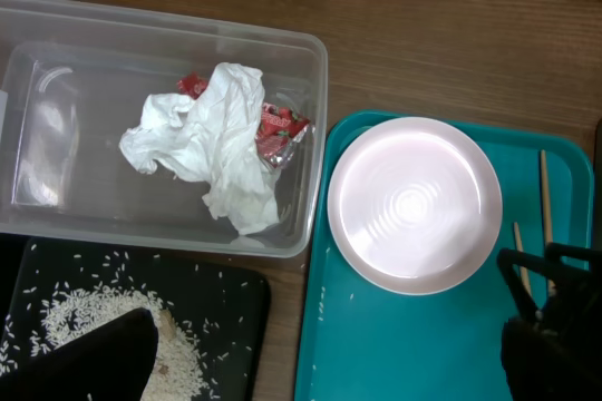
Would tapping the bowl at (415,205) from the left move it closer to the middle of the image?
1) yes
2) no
2) no
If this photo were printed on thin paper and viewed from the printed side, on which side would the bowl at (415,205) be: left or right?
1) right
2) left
1) right
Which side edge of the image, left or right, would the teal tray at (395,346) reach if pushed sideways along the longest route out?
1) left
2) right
1) left
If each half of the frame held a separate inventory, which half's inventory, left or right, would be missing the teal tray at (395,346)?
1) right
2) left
2) left
